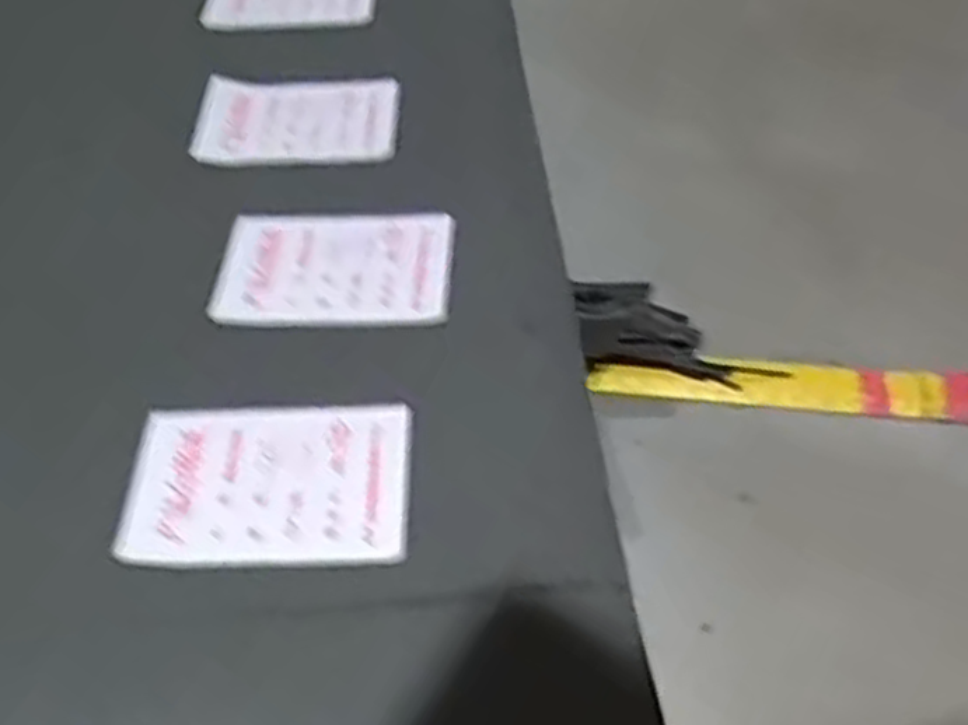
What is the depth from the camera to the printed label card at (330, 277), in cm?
50.5
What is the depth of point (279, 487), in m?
0.414
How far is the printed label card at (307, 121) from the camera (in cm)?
59.4
